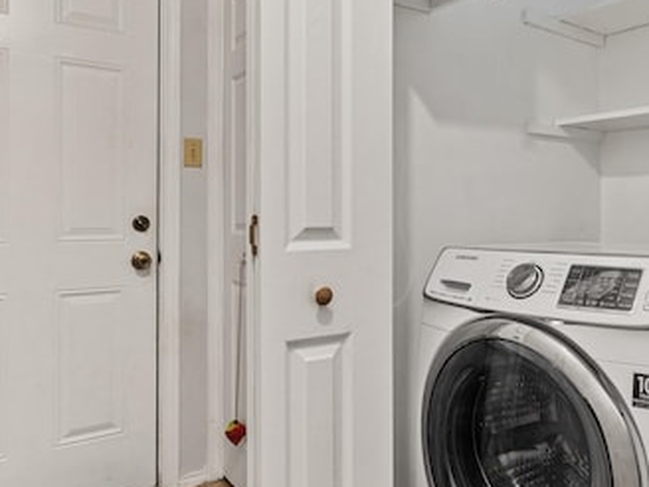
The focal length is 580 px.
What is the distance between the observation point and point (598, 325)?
3.73 feet

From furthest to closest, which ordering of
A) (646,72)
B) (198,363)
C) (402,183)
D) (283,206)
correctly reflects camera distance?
(198,363), (646,72), (402,183), (283,206)

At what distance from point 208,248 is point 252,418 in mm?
1244

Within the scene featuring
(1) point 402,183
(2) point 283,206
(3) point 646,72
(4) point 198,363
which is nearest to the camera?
(2) point 283,206

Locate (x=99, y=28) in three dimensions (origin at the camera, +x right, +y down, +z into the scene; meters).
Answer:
(-0.81, -0.80, 2.27)

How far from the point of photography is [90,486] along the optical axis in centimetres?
234

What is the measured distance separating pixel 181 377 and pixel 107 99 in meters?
1.10

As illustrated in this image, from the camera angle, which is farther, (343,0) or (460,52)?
(460,52)

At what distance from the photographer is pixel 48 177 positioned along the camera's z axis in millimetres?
2218

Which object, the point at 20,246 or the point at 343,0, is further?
the point at 20,246

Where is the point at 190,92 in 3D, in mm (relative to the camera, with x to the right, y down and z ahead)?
(-523, -620, 2442)

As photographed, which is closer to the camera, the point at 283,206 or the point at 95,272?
the point at 283,206

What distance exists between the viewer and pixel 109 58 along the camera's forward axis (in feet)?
7.50

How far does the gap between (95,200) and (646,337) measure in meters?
1.93

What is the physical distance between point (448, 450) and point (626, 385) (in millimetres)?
532

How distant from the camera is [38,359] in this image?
2249 mm

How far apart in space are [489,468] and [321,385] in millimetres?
479

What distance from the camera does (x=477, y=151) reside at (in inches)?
74.2

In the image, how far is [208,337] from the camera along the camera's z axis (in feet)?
8.28

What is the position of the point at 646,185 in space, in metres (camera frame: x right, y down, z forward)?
(1.25, -0.22, 2.06)

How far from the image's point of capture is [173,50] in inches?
93.8

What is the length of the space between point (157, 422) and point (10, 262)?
801mm

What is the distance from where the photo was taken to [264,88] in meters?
1.28
